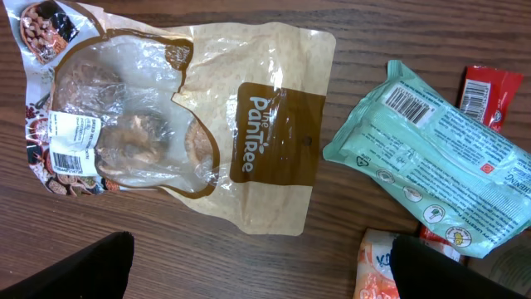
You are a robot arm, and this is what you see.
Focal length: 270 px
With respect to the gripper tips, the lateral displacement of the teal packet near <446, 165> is 11.4 centimetres to the right.
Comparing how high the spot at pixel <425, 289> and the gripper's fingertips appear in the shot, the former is lower.
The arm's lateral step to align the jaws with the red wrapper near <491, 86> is 15.2 centimetres to the right.
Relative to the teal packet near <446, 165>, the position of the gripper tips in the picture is lower.
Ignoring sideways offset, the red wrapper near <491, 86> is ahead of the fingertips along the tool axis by 10.8 centimetres.
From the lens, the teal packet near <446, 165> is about 16.6 centimetres away.
